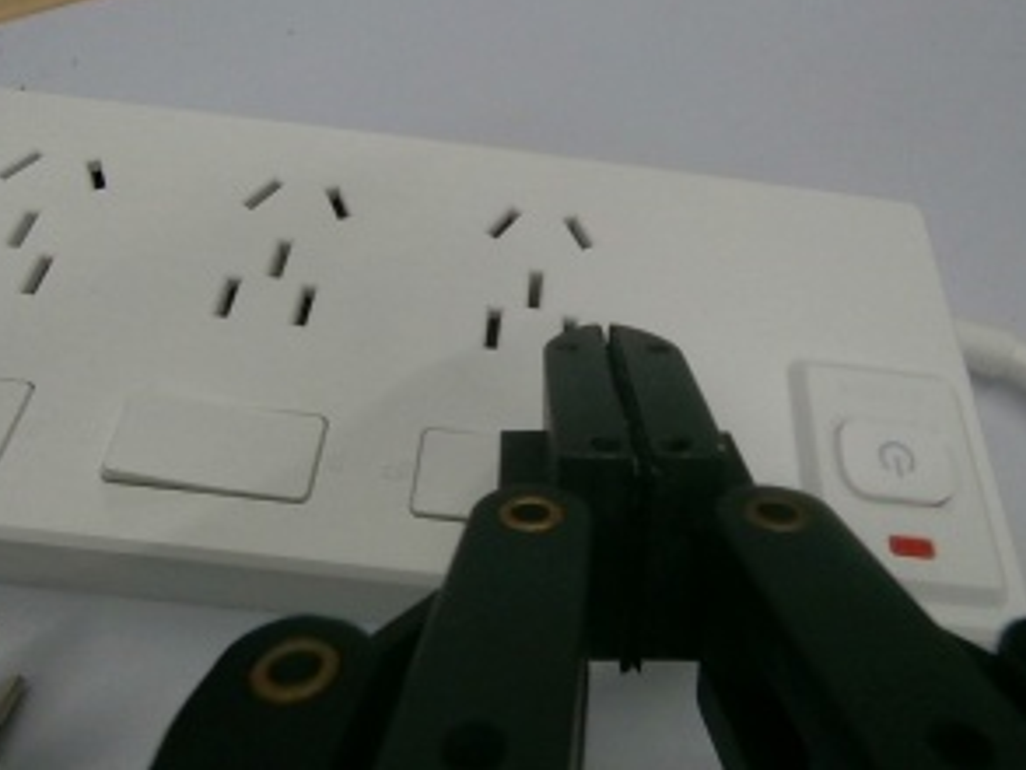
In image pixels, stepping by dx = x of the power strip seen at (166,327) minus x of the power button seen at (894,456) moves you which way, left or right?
Left

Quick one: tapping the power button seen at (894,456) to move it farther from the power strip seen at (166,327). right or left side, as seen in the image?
Left

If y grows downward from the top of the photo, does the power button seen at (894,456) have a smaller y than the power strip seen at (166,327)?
No

